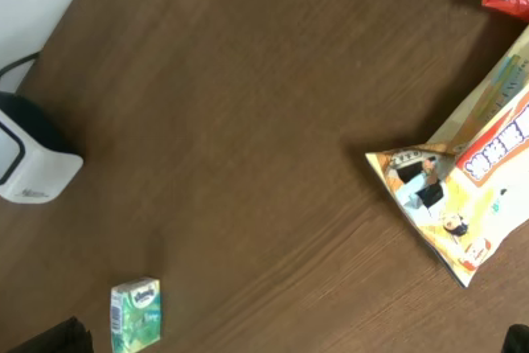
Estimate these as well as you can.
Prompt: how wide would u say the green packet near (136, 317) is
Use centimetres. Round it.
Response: 6 centimetres

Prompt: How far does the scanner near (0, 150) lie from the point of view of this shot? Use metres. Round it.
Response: 0.47 metres

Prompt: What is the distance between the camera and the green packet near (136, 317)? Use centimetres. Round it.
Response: 47 centimetres

